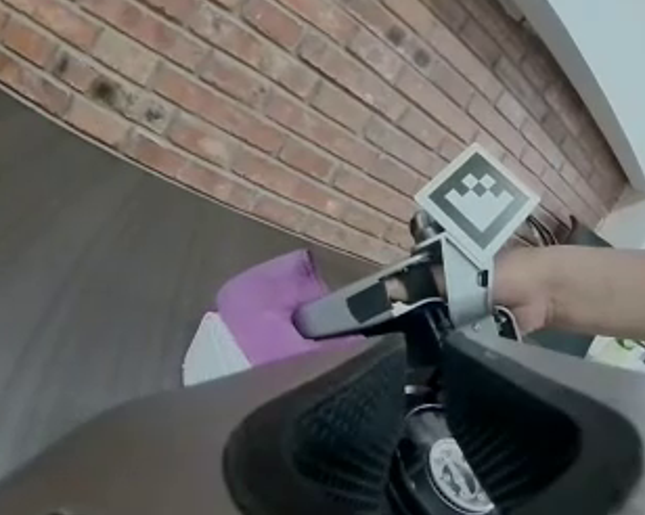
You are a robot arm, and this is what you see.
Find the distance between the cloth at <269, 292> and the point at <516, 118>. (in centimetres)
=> About 73.4 centimetres
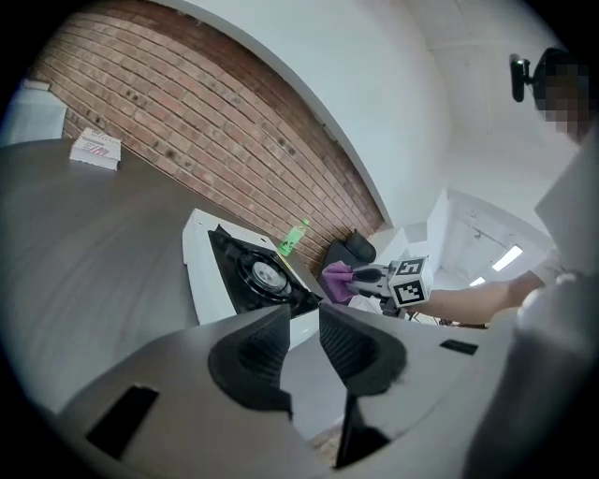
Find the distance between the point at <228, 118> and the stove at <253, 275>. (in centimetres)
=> About 68.7 centimetres
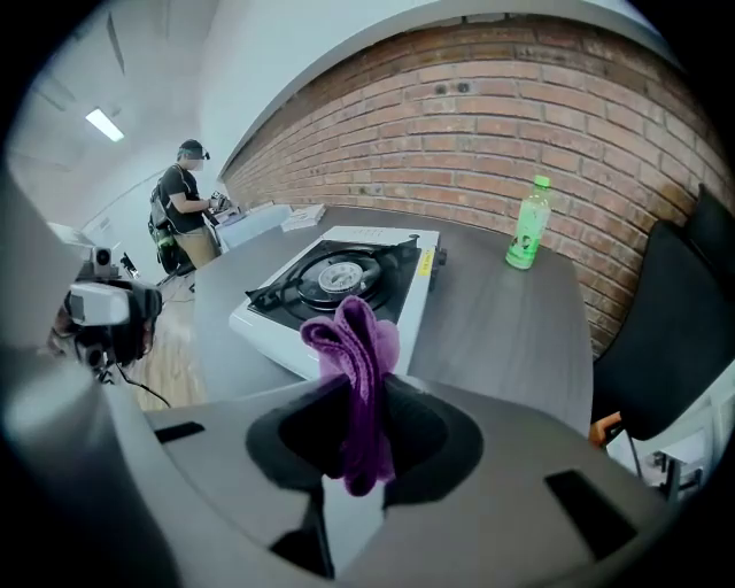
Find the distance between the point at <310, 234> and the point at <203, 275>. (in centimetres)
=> About 48.5 centimetres
